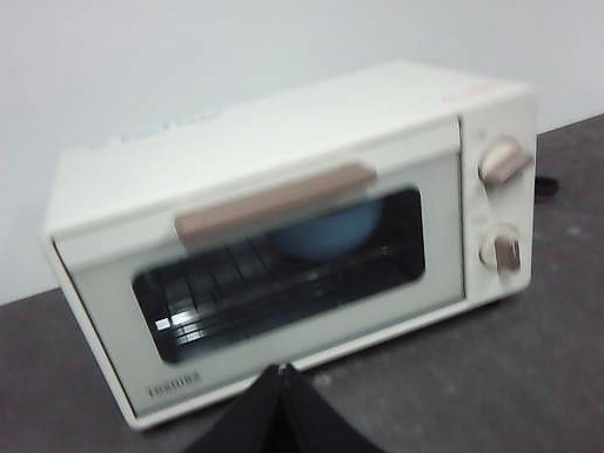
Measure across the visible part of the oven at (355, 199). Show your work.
True size: about 35.3 cm
Edge pixels: (71, 303), (534, 135)
Size in pixels = sqrt((534 - 71)^2 + (303 - 135)^2) = 493 px
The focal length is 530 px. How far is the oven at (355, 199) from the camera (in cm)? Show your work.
Depth = focal length * true size / size in pixels = 530 * 35.3 / 493 = 37.9 cm
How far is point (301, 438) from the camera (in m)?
0.09
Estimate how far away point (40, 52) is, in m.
0.62
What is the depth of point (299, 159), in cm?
35.8
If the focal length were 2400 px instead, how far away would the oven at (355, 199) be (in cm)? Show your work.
Depth = focal length * true size / size in pixels = 2400 * 35.3 / 493 = 171.8 cm
